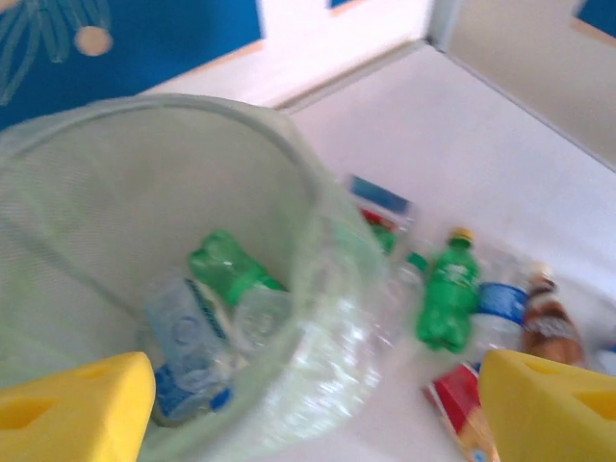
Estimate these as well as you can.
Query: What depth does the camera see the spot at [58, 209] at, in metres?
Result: About 0.315 m.
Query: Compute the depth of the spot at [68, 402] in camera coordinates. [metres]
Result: About 0.068 m.
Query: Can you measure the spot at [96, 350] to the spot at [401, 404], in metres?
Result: About 0.338 m.
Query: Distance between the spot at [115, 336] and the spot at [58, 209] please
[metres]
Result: About 0.168 m.
